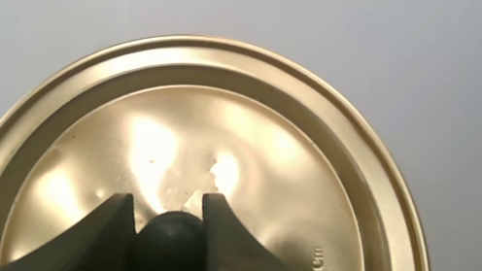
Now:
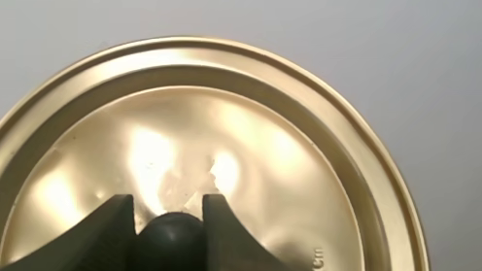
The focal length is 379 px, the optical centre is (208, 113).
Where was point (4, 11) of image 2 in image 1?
[48, 59]
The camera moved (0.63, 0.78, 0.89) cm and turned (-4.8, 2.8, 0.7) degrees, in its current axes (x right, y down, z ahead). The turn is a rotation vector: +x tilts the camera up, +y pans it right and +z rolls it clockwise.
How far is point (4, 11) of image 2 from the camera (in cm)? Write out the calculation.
Same point in image 1: (48, 59)
Lens distortion: small
With the camera's turn undone = (48, 59) rotated by (4.8, -2.8, -0.7) degrees = (22, 27)
Disparity in x = 22 - 4 = 18 px
Pixels from centre = 22 - 208 = -186 px
Depth = (focal length * move right - pixels from centre * move ahead) / disparity = (379 * 0.63 - (-186) * 0.89) / 18 = (238.77 - (-165.54)) / 18 = 404.31 / 18 = 22.5 cm
